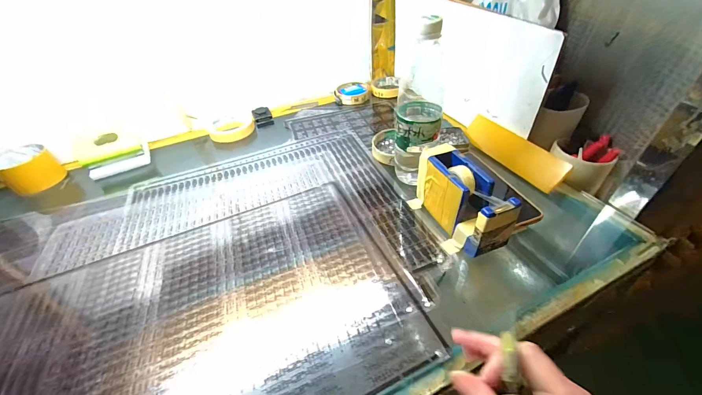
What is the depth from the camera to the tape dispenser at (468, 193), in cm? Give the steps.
Edge pixels: (419, 158), (512, 234)
Real span across the line of sight ≈ 15.0 cm
Span in pixels = √((512 − 419)² + (234 − 158)²) = 120 px
Focal length ≈ 300 px
Distance = focal length × real span ÷ span in pixels = 300 × 15.0 ÷ 120 = 37.5 cm
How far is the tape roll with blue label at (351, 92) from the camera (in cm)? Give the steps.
Edge pixels: (333, 93), (368, 93)
Real span across the line of sight ≈ 8.6 cm
Span in pixels = 368 − 333 = 35 px
Distance = focal length × real span ÷ span in pixels = 300 × 8.6 ÷ 35 = 73.7 cm
